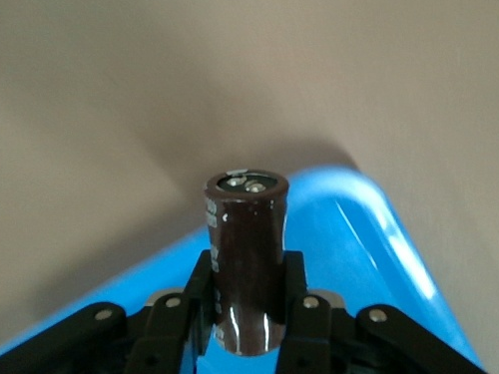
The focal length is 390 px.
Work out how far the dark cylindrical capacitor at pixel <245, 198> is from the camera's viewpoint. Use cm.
I'd estimate 12.8 cm.

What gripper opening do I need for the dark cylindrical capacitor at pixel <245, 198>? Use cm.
2.5 cm, roughly.

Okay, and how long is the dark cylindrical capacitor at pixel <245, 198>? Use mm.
Probably 68 mm.

